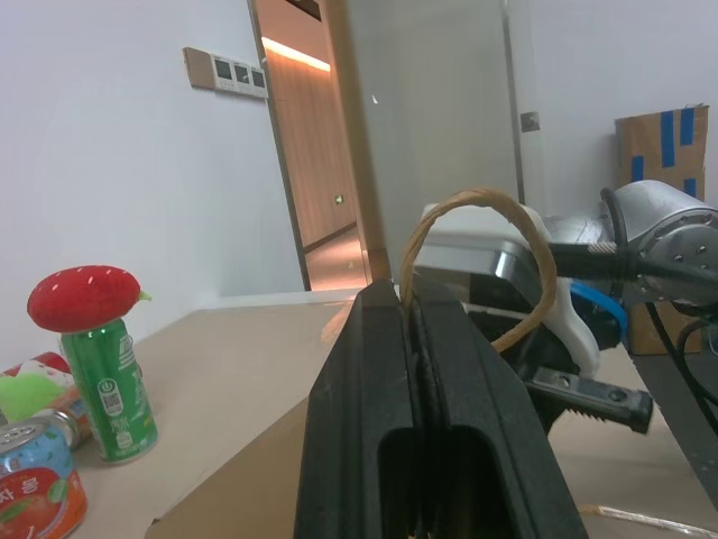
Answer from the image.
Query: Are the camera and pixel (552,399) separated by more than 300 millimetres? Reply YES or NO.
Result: NO
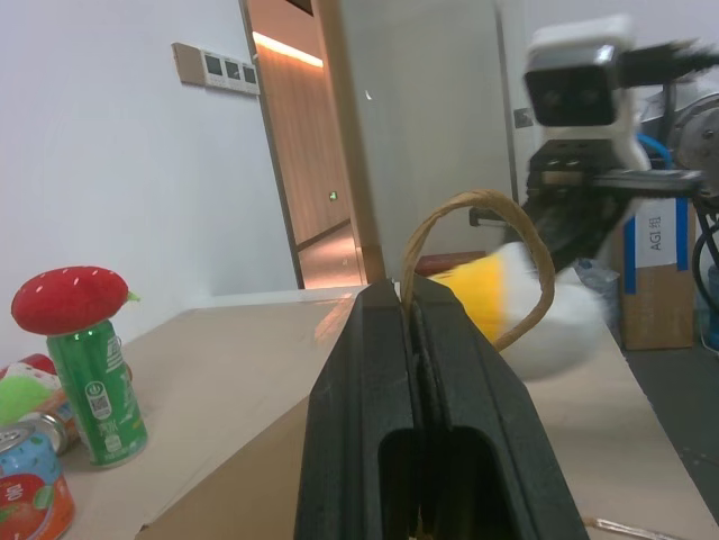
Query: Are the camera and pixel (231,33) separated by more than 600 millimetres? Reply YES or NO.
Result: YES
